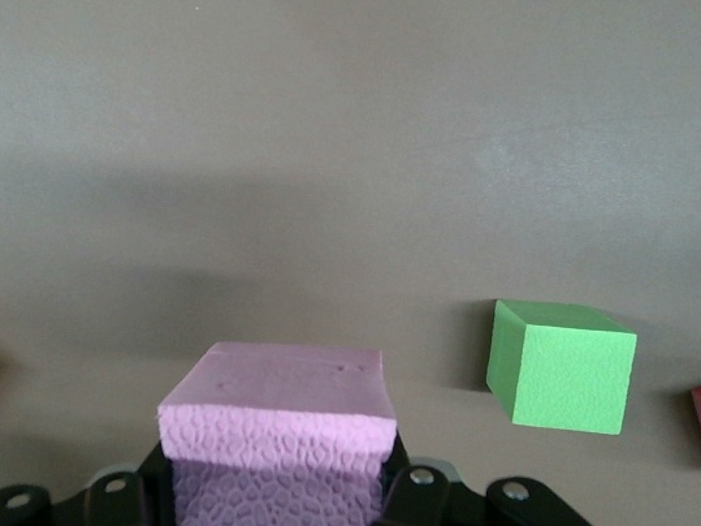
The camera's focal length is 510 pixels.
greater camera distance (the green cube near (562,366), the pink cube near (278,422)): The green cube
